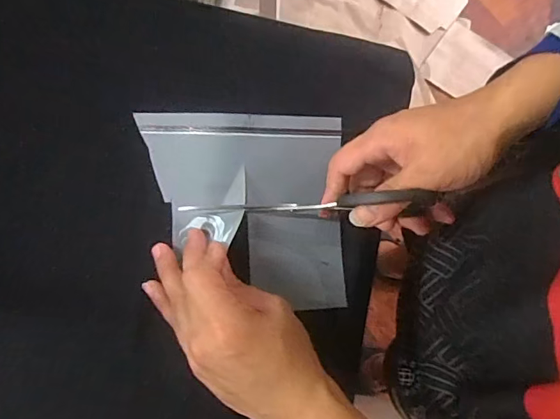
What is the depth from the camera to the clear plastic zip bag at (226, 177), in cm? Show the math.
Opposite edges: (134, 123), (341, 123)
True span across the line of sight ≈ 16.1 cm
Span in the image = 341 − 134 = 207 px
Focal length ≈ 470 px
Depth = focal length × true span / span in the image = 470 × 16.1 / 207 = 36.6 cm
